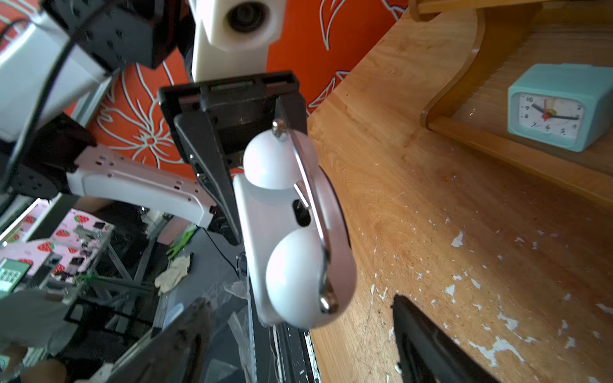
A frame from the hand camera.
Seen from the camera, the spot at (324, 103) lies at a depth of 611 millimetres.
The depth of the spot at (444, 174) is 289 millimetres.
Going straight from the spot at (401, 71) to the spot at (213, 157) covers 461 millimetres.
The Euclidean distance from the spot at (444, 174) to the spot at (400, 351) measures 262 millimetres.
